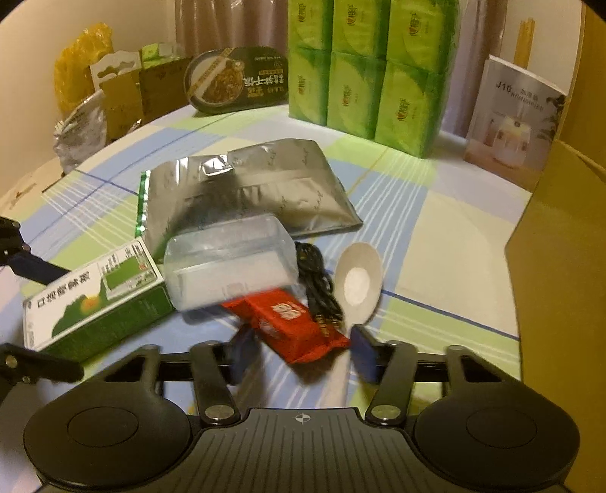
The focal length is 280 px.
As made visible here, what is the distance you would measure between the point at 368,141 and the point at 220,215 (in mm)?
281

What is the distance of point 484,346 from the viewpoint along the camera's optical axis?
0.532ft

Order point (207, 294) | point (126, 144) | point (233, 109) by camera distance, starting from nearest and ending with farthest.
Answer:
1. point (207, 294)
2. point (126, 144)
3. point (233, 109)

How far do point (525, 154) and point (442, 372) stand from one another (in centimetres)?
41.4

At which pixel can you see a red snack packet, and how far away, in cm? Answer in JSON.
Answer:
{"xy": [291, 318], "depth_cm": 15.2}

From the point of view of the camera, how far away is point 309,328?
14.7 centimetres

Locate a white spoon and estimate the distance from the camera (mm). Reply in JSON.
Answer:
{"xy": [358, 284], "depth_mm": 187}

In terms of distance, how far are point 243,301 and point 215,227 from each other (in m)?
0.064

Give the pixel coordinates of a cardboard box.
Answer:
(560,265)

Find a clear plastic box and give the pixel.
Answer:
[231, 265]

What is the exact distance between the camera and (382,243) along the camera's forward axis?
230 mm

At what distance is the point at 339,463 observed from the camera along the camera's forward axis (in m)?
0.043

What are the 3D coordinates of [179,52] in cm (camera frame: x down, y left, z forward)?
(-104.0, 60.7, 102.2)

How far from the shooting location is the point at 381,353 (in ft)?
0.307

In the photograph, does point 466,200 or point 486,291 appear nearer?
point 486,291

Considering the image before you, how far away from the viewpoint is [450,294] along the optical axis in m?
0.194

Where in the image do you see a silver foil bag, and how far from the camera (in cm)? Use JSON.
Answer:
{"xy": [246, 189], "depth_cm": 20.0}

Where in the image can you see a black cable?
(318, 280)

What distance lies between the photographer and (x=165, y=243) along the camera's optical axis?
0.658 feet

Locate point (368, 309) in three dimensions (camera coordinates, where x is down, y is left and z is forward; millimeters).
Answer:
(30, -42, 176)

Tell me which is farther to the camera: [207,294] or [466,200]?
[466,200]

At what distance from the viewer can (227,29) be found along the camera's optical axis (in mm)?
1159

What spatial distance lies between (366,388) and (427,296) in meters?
0.086
